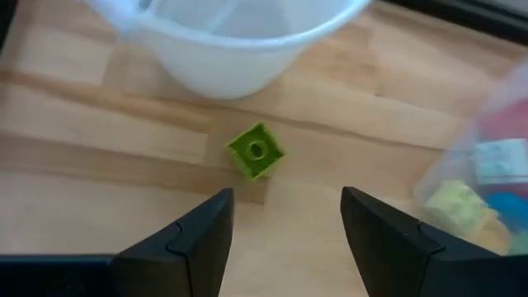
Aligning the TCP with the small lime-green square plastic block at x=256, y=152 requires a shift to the left.
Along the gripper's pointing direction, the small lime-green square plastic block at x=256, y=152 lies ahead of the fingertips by 8.3 cm.
